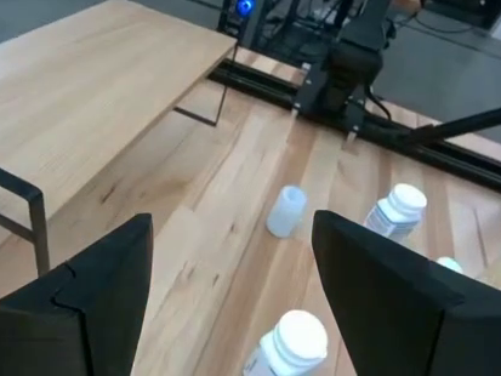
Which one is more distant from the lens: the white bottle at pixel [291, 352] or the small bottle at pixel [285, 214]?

the small bottle

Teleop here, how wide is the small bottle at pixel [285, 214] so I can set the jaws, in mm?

35 millimeters

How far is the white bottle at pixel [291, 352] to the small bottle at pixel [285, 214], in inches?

7.6 inches

